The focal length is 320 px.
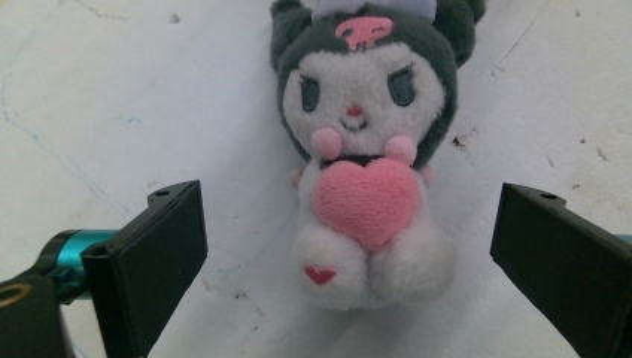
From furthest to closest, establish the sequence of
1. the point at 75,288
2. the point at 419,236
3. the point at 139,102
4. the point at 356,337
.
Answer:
the point at 139,102, the point at 356,337, the point at 419,236, the point at 75,288

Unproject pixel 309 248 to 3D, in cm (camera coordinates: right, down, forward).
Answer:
(-0.2, 1.9, 8.9)

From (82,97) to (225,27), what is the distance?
8.3 centimetres

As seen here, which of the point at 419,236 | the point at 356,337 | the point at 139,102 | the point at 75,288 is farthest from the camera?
the point at 139,102

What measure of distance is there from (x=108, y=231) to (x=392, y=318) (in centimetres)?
10.7

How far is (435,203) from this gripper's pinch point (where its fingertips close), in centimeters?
4.9

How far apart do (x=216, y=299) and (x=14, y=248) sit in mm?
103

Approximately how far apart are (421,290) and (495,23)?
5.42 inches

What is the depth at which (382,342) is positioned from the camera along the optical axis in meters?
0.129

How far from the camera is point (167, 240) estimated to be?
7.7 cm

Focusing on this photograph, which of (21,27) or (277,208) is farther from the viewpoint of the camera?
(21,27)

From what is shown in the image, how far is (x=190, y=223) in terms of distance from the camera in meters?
0.090

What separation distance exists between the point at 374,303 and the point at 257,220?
0.068 metres

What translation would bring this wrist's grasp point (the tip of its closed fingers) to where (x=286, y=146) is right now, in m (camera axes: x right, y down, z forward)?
(-0.023, -0.022, 0.037)

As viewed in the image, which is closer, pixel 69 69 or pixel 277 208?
pixel 277 208

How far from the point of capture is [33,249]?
15.1 cm

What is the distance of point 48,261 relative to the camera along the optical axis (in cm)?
6.7

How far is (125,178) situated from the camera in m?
0.154

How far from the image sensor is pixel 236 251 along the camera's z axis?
142 mm

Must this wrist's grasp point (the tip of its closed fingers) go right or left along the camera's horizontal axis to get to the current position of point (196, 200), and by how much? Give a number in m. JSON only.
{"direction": "left", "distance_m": 0.045}

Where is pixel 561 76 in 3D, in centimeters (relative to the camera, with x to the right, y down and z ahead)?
(11.1, -4.6, 14.6)

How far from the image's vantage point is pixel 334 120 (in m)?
0.100

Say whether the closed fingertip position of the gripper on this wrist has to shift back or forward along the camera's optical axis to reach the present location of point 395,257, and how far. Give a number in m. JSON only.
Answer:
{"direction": "back", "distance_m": 0.028}

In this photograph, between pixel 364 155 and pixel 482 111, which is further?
pixel 482 111

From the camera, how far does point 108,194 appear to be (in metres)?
0.153

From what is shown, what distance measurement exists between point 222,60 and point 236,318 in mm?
123

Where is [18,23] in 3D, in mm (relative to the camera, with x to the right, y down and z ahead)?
(-166, -87, 180)
